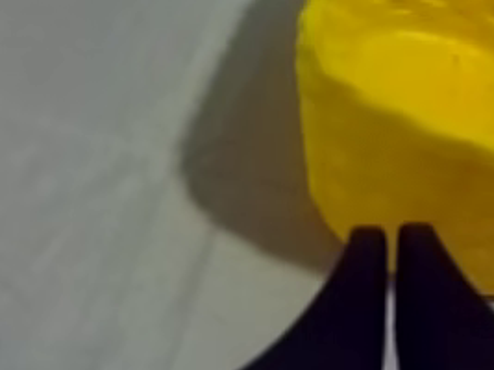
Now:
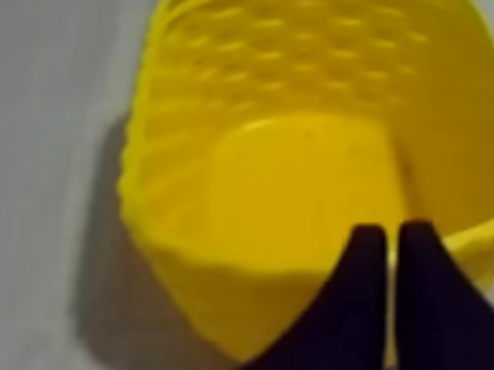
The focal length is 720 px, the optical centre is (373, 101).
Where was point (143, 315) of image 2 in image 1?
[252, 172]
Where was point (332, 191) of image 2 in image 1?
[466, 117]
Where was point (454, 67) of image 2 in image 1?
out of view
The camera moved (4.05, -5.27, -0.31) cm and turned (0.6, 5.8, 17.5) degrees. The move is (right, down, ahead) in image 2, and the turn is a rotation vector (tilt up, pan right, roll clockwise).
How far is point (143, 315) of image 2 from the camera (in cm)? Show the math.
Same point in image 1: (252, 172)
Lens distortion: too large to triangulate
Estimated depth ~ 36.1 cm
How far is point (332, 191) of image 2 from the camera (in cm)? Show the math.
Same point in image 1: (466, 117)
Lens distortion: small
Without the rotation = (466, 117) rotated by (-0.6, -5.8, -17.5) degrees = (395, 107)
Parallax in y = 107 - 191 = -84 px
Pixels from centre = 107 - 101 = 6 px
Depth = (focal length * move down - pixels from centre * move ahead) / parallax = (720 * (-5.27) - 6 * (-0.31)) / (-84) = (-3794.4 - (-1.86)) / (-84) = -3792.54 / (-84) = 45.1 cm
